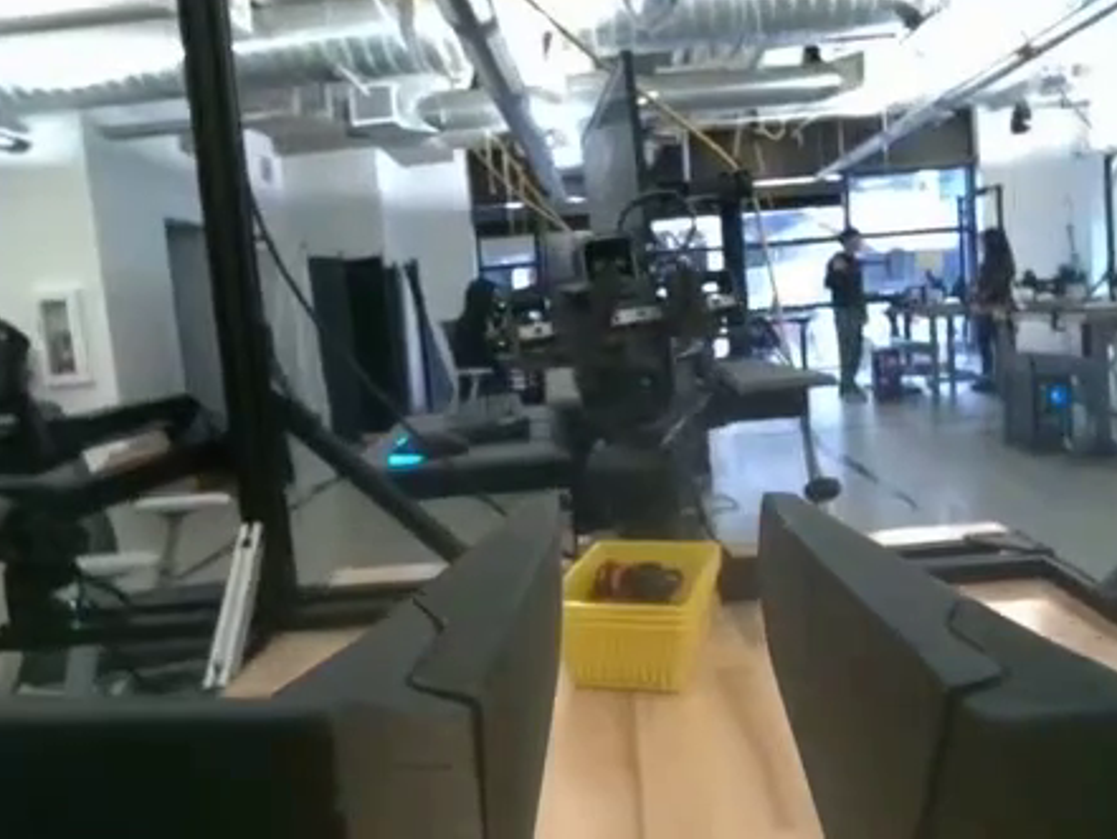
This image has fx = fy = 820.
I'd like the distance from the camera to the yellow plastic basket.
The z-distance from the camera to the yellow plastic basket is 23.7 inches.
